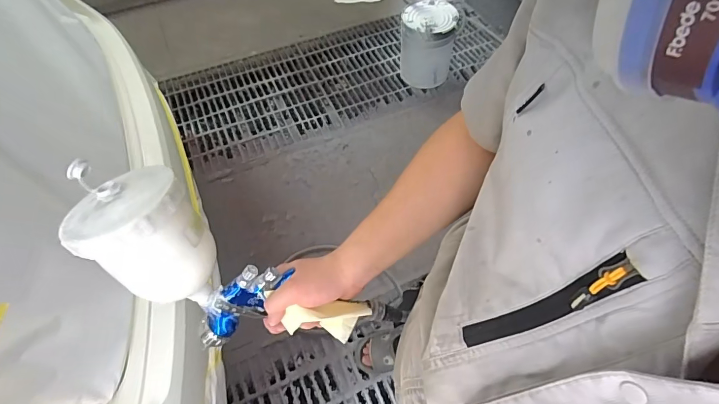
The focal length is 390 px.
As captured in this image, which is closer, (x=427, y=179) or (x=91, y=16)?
(x=427, y=179)

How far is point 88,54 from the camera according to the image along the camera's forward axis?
3.257ft

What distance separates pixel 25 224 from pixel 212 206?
1001 millimetres

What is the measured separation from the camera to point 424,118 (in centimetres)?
185.8

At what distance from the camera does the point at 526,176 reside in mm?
254

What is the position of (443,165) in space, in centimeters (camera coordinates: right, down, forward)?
(9.5, -4.1, 43.5)

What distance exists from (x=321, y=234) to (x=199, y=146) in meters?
0.749

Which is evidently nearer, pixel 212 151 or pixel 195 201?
pixel 195 201

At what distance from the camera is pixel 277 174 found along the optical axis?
1.732 metres

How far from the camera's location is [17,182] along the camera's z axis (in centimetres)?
61.8

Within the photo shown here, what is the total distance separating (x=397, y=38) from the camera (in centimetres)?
218.9

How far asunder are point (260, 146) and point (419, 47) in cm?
88.2

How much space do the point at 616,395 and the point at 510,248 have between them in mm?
106

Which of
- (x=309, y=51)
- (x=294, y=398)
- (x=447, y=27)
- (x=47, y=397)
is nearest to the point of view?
(x=47, y=397)

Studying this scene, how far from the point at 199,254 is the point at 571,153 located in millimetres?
326

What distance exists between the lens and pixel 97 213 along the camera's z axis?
1.080ft

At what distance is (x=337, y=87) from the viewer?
210.4cm

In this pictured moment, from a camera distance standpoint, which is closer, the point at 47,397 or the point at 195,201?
the point at 47,397

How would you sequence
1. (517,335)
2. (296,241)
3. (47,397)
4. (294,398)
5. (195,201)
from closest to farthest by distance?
(517,335) < (47,397) < (195,201) < (294,398) < (296,241)

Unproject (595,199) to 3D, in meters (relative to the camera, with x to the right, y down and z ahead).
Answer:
(0.130, -0.002, 0.211)

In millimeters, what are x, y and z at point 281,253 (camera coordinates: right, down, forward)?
(-301, 200, 1505)

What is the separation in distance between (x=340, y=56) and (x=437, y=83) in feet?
1.837

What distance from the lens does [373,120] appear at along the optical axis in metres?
1.896
